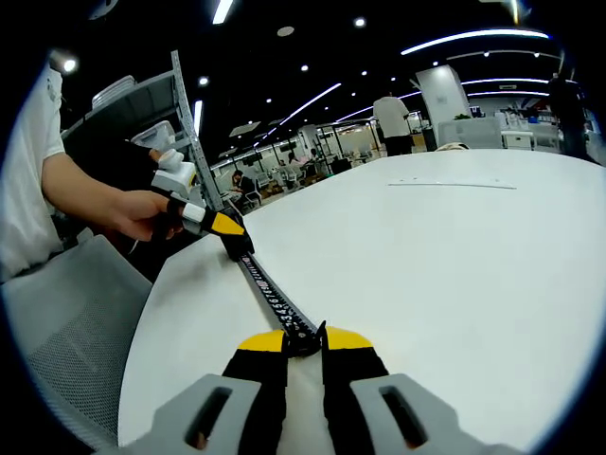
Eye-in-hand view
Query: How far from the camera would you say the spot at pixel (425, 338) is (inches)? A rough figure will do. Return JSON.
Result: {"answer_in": 4}
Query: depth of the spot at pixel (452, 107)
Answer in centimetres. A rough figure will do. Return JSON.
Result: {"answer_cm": 295}
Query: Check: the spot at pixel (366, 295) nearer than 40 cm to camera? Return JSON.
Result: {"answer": true}
